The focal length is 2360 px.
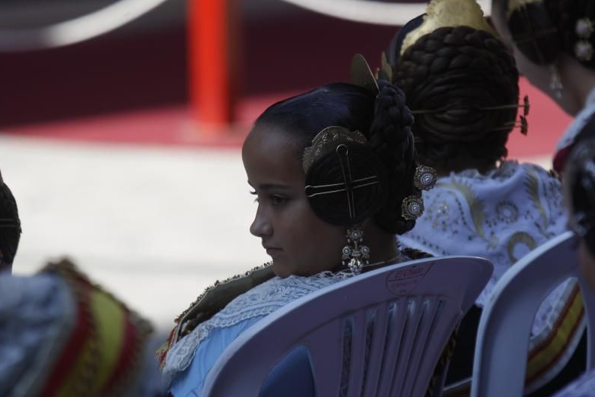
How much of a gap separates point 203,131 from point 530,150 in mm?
2375

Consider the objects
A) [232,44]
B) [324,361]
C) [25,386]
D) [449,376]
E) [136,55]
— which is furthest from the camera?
[136,55]

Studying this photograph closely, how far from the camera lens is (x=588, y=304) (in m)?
4.18

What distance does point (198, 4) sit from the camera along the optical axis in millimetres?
14403

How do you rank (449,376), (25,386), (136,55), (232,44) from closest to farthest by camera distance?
(25,386) < (449,376) < (232,44) < (136,55)

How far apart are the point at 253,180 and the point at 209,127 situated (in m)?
10.7

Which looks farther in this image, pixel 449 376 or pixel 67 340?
pixel 449 376

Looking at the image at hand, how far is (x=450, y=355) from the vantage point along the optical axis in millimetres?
4127

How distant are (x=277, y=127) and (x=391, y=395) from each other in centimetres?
55

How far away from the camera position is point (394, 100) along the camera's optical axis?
4.21m

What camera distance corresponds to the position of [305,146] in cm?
413

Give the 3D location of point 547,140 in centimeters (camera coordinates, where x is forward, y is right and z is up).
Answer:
(1389, 147, 34)

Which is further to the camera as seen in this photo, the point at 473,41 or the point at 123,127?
the point at 123,127

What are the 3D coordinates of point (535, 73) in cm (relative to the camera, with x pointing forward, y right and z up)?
(559, 56, 30)

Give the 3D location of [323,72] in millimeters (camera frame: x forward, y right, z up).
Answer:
(17876, 200, 957)

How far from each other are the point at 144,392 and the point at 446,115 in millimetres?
2746

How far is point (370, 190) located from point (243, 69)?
1439 cm

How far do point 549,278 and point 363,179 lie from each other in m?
0.40

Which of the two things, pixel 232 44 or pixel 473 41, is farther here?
pixel 232 44

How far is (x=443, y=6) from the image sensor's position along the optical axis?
209 inches

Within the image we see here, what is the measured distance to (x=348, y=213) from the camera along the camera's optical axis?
411 cm

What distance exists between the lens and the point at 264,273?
444 cm

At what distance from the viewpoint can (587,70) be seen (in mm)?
5392
